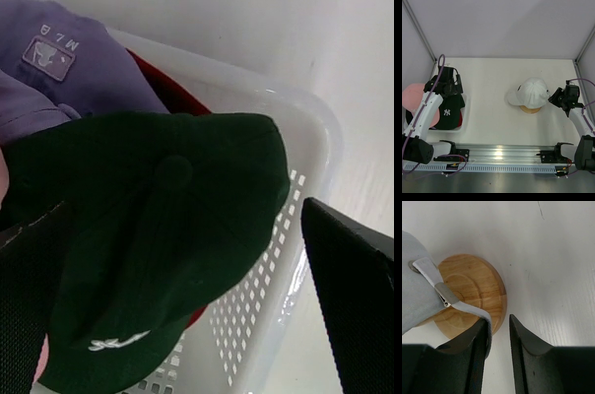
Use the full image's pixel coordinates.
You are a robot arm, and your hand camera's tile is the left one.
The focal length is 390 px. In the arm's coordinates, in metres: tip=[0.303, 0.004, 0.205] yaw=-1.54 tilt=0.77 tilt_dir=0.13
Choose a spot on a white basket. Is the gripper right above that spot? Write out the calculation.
White basket: pixel (305, 132)
Spot straight below the gripper: (190, 196)
Offset right in the picture ≈ 0.064 m
Offset up in the picture ≈ 0.023 m
Picture right, in the arm's axes = (cos(yaw), sin(yaw)) = (cos(-1.54), sin(-1.54)) = (0.031, -1.000)
Picture up, in the arm's axes = (-sin(yaw), cos(yaw)) = (1.000, 0.031)
Move = offset right × picture right + offset up × picture up = 0.064 × (0.031, -1.000) + 0.023 × (1.000, 0.031) = (0.025, -0.063) m
Goal = tip + move = (0.303, 0.004) + (0.025, -0.063) = (0.328, -0.059) m
Distance to move = √(0.025² + (-0.063)²) = 0.068 m
Lined up (within 0.02 m)? 0.068 ≥ 0.02, so no
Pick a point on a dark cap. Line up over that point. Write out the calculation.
Dark cap: pixel (168, 218)
Spot straight below the gripper: (190, 196)
Offset right in the picture ≈ -0.009 m
Offset up in the picture ≈ -0.009 m
Picture right, in the arm's axes = (cos(yaw), sin(yaw)) = (cos(-1.54), sin(-1.54)) = (0.031, -1.000)
Picture up, in the arm's axes = (-sin(yaw), cos(yaw)) = (1.000, 0.031)
Move = offset right × picture right + offset up × picture up = -0.009 × (0.031, -1.000) + (-0.009) × (1.000, 0.031) = (-0.009, 0.009) m
Goal = tip + move = (0.303, 0.004) + (-0.009, 0.009) = (0.294, 0.013) m
Distance to move = √((-0.009)² + 0.009²) = 0.013 m
Lined up before the move (within 0.02 m)? 0.013 < 0.02, so yes
